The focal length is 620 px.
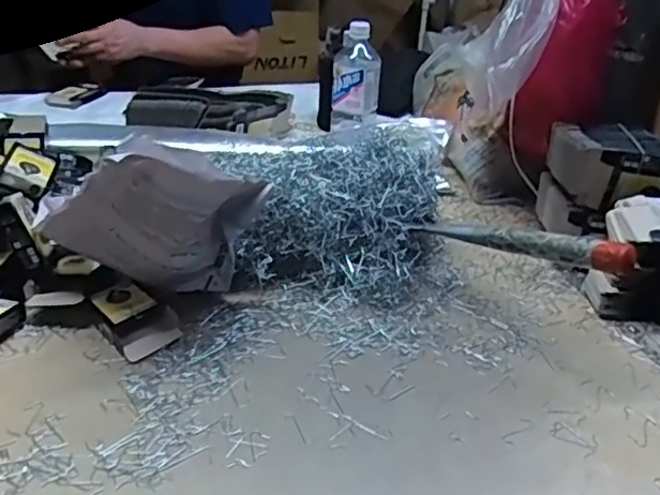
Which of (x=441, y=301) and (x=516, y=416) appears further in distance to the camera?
(x=441, y=301)

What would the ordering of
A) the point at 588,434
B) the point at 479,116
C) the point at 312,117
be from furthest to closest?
the point at 312,117 > the point at 479,116 > the point at 588,434

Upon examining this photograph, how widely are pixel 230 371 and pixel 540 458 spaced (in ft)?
0.884

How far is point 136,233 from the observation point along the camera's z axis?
560 millimetres

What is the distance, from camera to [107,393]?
0.522 metres

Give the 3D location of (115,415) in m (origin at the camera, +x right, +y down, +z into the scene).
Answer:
(-0.174, 0.136, 0.502)

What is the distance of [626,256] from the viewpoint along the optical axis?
20.24 inches

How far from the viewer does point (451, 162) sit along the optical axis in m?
0.957

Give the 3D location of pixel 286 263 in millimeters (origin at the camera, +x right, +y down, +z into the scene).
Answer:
(-46, 17, 657)

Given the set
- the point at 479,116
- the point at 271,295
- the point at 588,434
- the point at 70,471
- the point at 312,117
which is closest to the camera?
the point at 70,471

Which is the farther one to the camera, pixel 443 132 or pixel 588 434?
pixel 443 132

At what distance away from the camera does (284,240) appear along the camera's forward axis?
655 millimetres

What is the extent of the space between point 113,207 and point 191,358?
15.4cm

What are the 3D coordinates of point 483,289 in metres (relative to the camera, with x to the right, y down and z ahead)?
(0.171, 0.047, 0.686)

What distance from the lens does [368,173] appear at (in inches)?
26.69

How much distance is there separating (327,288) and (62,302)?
10.29 inches

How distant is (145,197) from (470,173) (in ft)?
1.709

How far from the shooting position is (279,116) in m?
1.034

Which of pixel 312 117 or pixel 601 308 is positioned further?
pixel 312 117

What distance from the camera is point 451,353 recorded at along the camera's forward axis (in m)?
0.590

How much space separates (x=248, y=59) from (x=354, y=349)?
35.46 inches

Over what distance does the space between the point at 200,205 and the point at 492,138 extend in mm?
443

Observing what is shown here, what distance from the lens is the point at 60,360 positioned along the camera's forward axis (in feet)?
1.813
